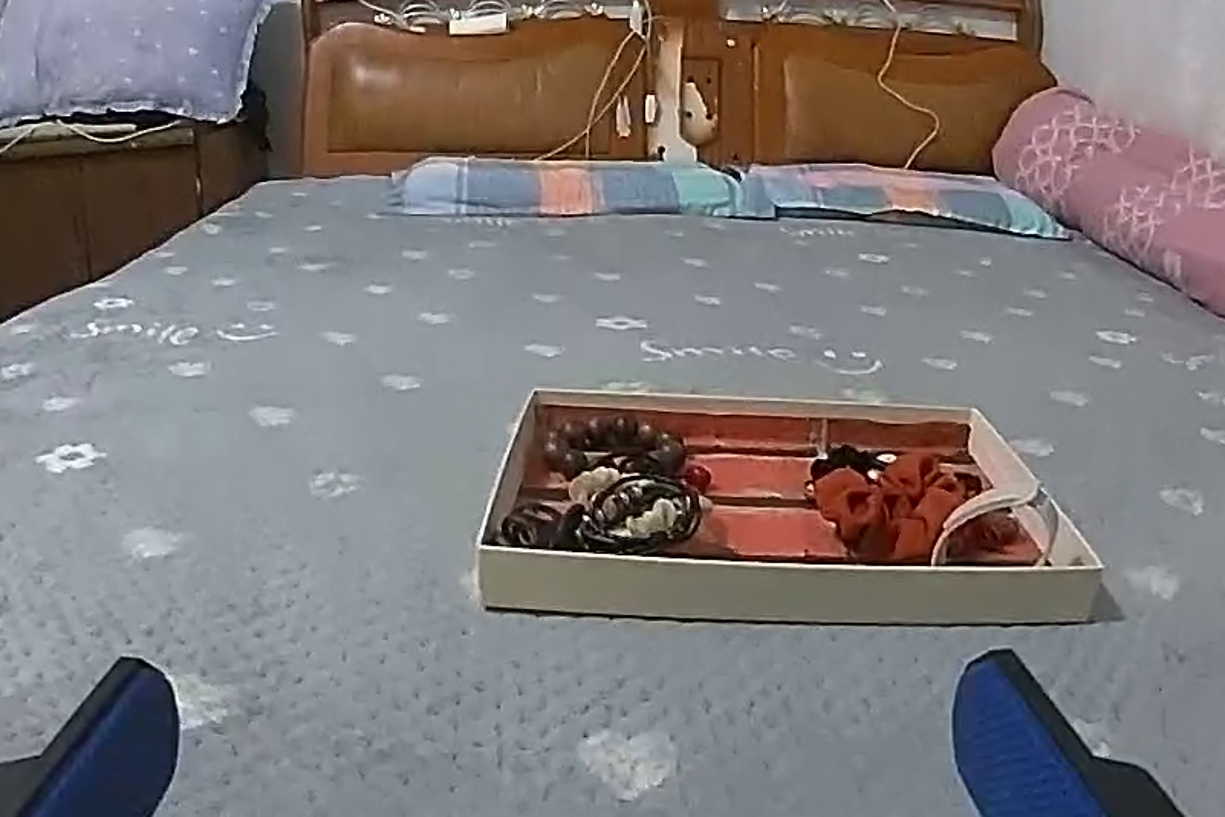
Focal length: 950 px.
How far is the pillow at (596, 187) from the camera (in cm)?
174.0
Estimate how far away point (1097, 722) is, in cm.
36.9
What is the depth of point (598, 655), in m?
0.44
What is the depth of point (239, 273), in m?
1.19
